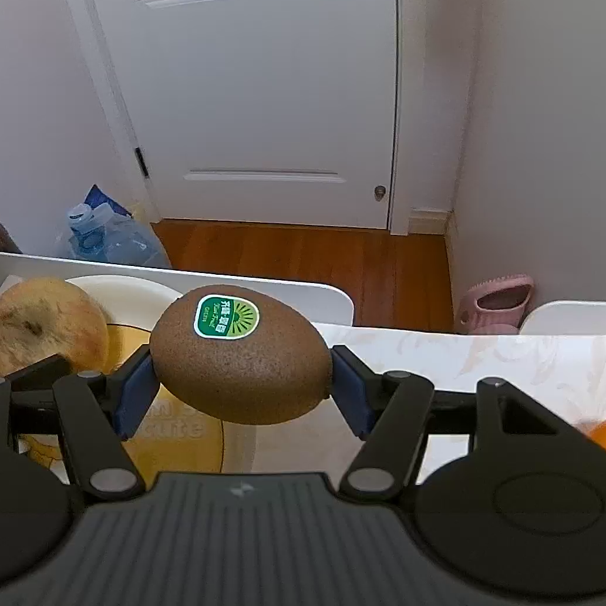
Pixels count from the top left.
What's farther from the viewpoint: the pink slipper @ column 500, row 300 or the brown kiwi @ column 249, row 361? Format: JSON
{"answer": "pink slipper"}
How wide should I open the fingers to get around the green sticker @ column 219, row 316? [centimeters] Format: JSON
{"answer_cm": 1.9}
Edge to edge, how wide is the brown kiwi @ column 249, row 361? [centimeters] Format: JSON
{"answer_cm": 5.6}
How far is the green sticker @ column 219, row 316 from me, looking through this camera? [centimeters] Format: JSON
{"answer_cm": 12.9}
